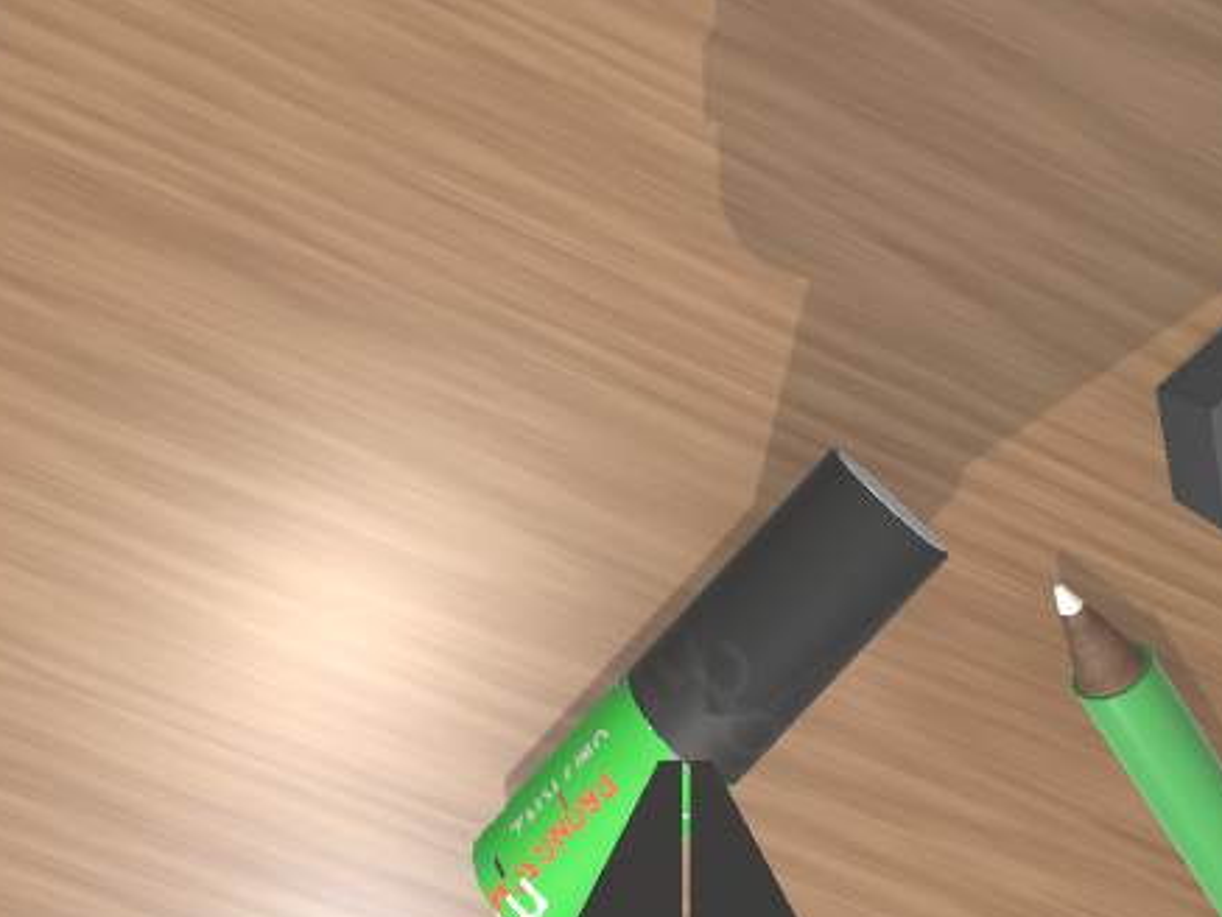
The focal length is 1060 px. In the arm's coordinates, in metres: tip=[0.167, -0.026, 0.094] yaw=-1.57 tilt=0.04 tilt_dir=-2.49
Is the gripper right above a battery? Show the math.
Battery: pixel (708, 689)
Where the gripper would land: (682, 727)
Error right in the picture ≈ 0.003 m
Error up in the picture ≈ 0.004 m
Picture right, in the arm's axes = (cos(yaw), sin(yaw)) = (cos(-1.57), sin(-1.57)) = (0.001, -1.000)
Picture up, in the arm's axes = (-sin(yaw), cos(yaw)) = (1.000, 0.001)
Move = error right × picture right + error up × picture up = 0.003 × (0.001, -1.000) + 0.004 × (1.000, 0.001) = (0.004, -0.003) m
Goal = tip + move = (0.167, -0.026) + (0.004, -0.003) = (0.171, -0.029) m
Distance to move = √(0.004² + (-0.003)²) = 0.005 m
Lined up (within 0.02 m)? 0.005 < 0.02, so yes
